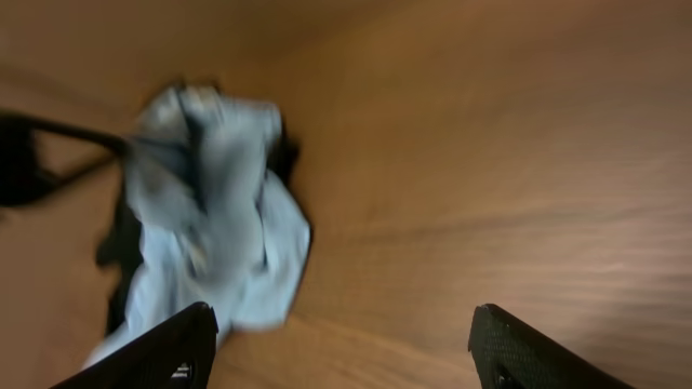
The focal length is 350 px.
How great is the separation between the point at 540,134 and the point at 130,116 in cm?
86.3

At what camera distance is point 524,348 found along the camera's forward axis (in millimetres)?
68

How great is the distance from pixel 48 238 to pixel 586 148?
3.342 ft

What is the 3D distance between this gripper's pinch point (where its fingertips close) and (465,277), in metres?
0.22

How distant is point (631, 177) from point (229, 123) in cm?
42.7

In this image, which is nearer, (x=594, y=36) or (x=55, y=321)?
(x=594, y=36)

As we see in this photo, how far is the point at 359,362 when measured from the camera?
32.1 cm

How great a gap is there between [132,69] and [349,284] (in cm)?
60.7

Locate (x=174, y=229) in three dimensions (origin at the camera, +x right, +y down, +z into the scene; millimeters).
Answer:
(-223, 48, 462)

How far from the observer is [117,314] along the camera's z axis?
0.58 m

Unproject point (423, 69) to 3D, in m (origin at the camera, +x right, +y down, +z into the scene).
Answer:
(0.084, -0.129, 0.364)

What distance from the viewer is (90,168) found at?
0.28 meters

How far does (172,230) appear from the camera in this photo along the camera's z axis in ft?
1.53

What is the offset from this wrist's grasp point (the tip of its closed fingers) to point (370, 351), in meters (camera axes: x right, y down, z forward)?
(0.025, 0.109, 0.223)

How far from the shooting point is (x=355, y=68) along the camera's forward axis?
42.5 centimetres

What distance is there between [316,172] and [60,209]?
739 mm

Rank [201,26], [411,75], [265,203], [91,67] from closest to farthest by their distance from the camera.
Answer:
[411,75]
[265,203]
[201,26]
[91,67]

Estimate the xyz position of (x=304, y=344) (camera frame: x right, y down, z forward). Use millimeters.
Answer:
(-40, 156, 362)

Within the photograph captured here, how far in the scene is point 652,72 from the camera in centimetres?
24.7

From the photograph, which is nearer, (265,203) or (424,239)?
(424,239)

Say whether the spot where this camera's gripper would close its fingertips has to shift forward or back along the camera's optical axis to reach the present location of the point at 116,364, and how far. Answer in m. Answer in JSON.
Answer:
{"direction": "back", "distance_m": 0.035}

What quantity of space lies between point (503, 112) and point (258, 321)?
12.74 inches

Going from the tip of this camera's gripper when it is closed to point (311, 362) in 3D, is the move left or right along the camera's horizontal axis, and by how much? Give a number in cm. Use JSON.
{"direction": "left", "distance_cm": 3.1}

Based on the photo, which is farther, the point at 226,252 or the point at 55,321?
the point at 55,321

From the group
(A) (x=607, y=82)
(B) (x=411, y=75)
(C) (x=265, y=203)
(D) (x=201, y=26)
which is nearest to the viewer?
(A) (x=607, y=82)

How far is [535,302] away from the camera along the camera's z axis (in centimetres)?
25.2

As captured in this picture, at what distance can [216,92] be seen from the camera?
609mm
